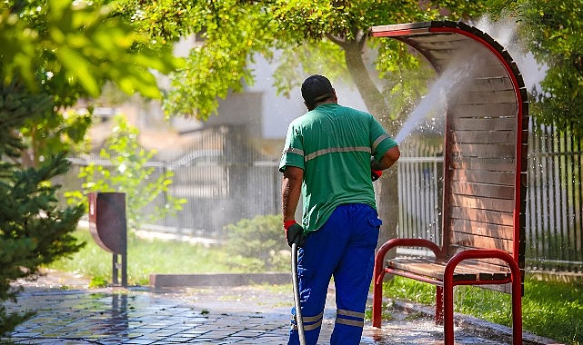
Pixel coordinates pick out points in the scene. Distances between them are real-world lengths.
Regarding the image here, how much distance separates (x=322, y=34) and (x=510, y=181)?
20.9 feet

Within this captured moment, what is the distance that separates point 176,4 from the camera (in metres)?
23.2

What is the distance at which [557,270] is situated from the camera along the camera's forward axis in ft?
83.6

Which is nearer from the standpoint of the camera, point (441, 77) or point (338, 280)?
point (338, 280)

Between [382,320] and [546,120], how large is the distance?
19.6 ft

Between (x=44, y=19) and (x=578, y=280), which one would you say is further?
(x=578, y=280)

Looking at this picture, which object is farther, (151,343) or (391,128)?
(391,128)

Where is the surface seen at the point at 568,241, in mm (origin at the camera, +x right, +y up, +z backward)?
(3080, -773, -25266)

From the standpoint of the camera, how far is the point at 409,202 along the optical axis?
3023 cm

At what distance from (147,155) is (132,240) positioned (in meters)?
2.63

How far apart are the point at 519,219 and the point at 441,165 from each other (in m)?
12.0

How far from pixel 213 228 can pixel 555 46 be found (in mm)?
17302

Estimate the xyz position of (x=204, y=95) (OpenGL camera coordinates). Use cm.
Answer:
(-107, 94, -2786)

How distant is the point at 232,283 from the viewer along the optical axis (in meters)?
27.2

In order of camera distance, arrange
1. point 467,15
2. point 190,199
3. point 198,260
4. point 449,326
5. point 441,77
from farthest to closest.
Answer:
point 190,199
point 198,260
point 467,15
point 441,77
point 449,326

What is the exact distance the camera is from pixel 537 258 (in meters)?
26.1

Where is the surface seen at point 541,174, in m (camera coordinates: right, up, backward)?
(2.86, -0.03, -26.05)

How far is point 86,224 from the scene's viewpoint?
49.8 meters

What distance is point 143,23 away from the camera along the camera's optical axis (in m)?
22.5

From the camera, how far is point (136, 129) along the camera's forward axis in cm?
3666

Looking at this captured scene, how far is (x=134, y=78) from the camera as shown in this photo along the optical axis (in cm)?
593

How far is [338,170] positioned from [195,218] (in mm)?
28518

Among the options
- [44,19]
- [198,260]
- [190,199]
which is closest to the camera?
[44,19]
